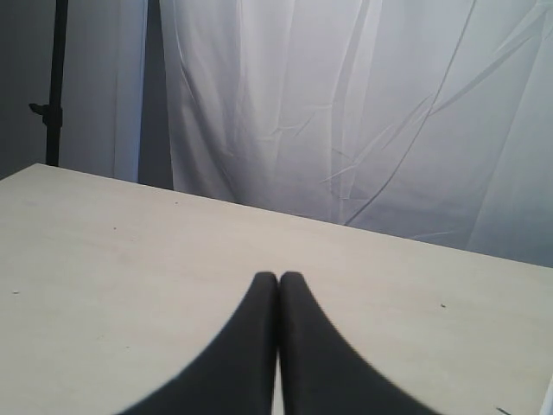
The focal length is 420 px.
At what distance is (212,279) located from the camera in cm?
50.5

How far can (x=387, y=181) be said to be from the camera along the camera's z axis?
845 millimetres

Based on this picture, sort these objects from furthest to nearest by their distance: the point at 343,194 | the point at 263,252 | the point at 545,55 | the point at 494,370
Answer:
1. the point at 343,194
2. the point at 545,55
3. the point at 263,252
4. the point at 494,370

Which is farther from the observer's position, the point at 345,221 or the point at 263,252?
the point at 345,221

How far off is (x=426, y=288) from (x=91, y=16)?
2.850ft

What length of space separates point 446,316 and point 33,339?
451mm

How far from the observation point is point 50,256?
488 mm

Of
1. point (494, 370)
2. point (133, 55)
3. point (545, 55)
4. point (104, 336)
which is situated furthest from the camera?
point (133, 55)

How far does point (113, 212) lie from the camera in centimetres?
61.2

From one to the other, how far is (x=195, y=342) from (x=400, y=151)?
56.4 cm

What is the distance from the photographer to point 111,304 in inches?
16.99

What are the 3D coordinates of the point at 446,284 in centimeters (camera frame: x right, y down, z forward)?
(24.1, 13.5, 60.5)

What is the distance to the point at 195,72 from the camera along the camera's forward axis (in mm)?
868

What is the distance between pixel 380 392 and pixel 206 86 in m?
0.855

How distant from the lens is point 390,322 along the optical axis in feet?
1.625

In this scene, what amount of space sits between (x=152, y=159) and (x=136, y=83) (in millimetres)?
188

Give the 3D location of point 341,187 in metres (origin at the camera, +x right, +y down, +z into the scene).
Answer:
(0.135, -0.002, 0.865)

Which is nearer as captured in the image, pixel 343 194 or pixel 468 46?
pixel 468 46

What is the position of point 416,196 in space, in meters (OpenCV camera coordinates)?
(0.281, 0.017, 0.848)

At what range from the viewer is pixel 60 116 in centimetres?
80.1

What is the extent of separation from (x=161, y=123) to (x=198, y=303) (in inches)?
25.63

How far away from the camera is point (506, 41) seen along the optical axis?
72.3cm

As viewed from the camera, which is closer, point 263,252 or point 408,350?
point 408,350
